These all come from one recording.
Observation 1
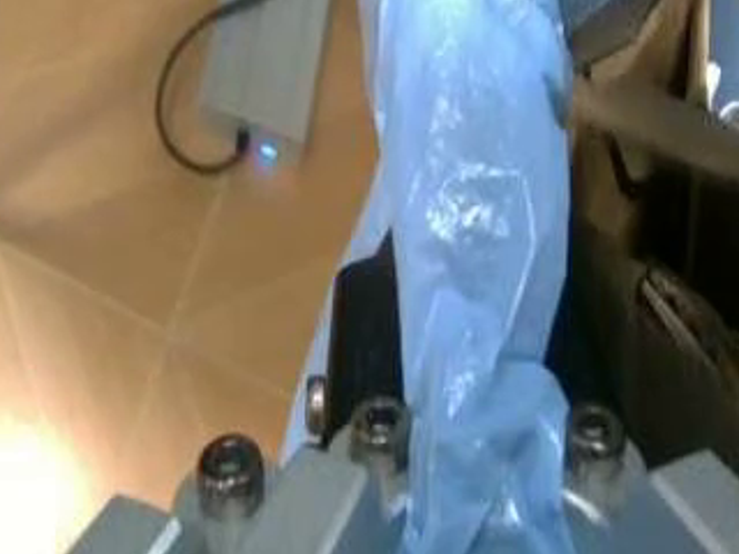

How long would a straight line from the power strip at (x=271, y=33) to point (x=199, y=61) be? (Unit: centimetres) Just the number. 9.3
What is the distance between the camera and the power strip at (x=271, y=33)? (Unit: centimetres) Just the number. 93.5
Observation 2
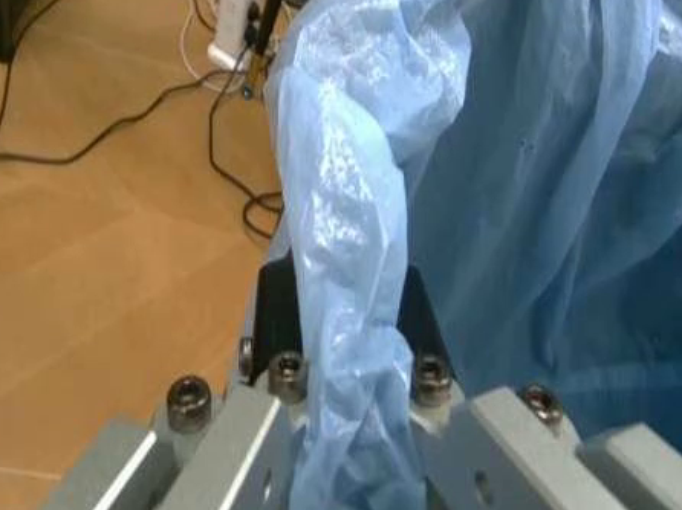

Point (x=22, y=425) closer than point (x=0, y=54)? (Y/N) Y
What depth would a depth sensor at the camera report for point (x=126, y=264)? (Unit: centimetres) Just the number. 80.6
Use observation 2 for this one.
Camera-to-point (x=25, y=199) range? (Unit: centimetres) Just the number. 80.3
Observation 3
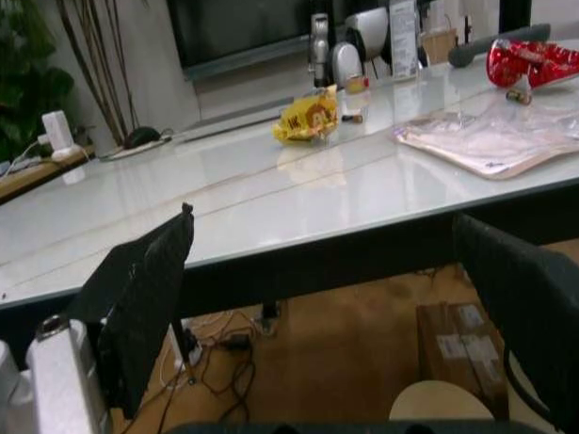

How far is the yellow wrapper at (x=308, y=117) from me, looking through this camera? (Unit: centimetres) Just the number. 45.4
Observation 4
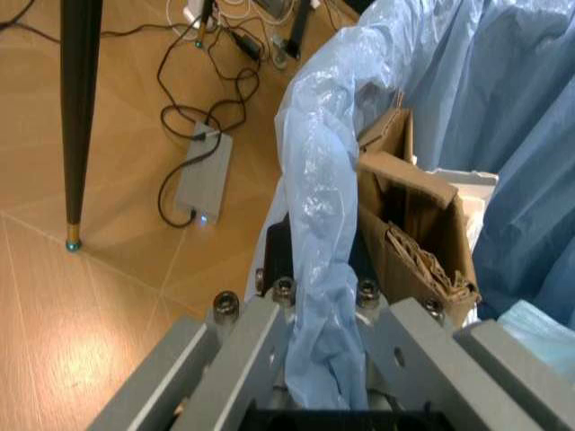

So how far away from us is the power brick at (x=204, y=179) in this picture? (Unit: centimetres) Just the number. 92.0
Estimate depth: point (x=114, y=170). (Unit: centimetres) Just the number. 85.5
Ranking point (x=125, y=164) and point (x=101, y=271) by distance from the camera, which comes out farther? point (x=125, y=164)
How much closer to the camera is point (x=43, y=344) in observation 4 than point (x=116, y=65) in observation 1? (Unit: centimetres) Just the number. 26.0
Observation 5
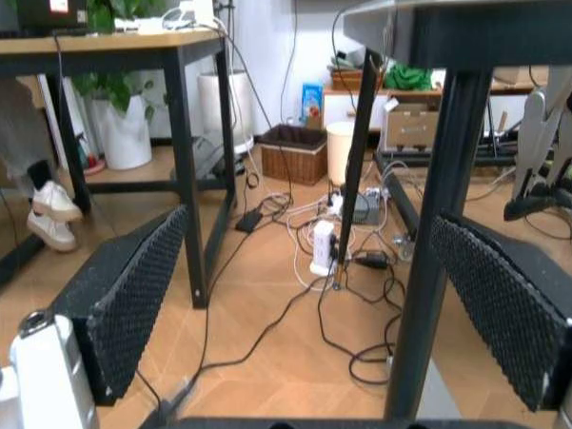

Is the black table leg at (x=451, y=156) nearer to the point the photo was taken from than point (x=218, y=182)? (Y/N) Y
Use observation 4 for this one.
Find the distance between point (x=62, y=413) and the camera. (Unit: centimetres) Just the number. 61.6
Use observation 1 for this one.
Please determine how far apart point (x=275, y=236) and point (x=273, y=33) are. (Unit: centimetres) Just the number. 19.7
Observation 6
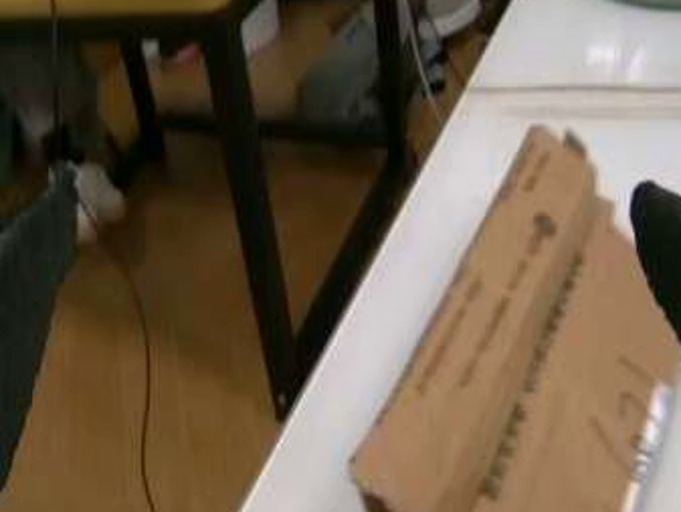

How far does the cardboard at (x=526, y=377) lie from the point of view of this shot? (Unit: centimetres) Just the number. 31.8
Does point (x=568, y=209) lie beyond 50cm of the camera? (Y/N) N
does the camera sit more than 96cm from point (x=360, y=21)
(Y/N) Y
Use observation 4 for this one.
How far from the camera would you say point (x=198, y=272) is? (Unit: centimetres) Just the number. 84.7
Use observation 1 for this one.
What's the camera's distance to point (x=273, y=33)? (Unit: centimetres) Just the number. 93.5
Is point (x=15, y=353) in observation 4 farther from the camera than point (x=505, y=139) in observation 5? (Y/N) N
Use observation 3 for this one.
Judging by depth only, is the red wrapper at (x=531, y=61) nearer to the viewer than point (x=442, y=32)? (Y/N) Y
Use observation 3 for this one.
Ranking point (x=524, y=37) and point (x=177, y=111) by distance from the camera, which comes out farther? point (x=177, y=111)
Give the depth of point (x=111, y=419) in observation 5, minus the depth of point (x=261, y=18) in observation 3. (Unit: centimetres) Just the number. -140.9
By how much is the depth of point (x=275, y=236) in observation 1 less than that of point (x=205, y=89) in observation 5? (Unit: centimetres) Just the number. 132.2
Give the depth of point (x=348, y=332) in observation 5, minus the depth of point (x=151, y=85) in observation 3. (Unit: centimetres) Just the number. -145.7
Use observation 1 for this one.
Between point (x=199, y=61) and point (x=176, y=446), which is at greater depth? point (x=199, y=61)
